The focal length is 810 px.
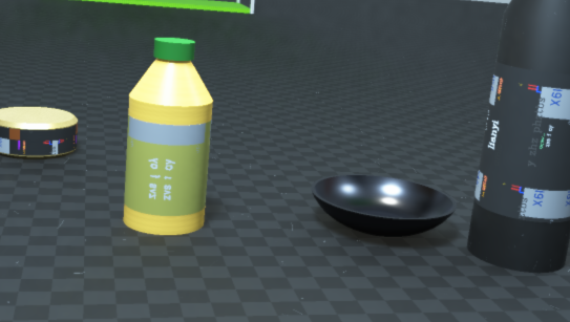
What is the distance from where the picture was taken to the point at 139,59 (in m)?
1.451

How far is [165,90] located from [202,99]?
29 millimetres

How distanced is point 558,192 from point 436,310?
14.4 cm

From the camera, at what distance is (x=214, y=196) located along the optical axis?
71.0 cm

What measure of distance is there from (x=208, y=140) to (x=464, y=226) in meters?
0.240

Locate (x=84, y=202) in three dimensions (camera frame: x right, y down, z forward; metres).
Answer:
(-0.164, 0.034, 0.661)

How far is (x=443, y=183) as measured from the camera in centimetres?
82.6

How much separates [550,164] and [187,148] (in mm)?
264

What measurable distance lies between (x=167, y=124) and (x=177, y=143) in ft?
0.053

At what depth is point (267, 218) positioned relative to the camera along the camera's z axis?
2.184 ft

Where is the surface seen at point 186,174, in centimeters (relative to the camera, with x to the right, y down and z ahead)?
(-7.3, 1.0, 60.0)

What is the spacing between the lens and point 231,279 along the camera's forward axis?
1.767ft

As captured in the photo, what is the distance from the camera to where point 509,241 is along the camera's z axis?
23.63 inches

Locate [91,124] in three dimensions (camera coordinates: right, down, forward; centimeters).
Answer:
(-22.3, -4.2, 93.1)

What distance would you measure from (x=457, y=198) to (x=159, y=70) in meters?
0.333

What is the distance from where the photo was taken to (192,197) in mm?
610

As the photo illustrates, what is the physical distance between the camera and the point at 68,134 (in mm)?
783

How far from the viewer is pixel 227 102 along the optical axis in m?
1.137
